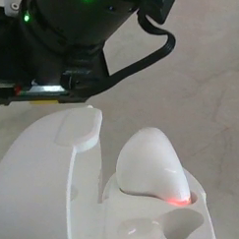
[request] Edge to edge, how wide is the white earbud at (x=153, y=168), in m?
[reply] 0.014 meters.
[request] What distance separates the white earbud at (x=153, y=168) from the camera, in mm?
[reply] 76 millimeters.
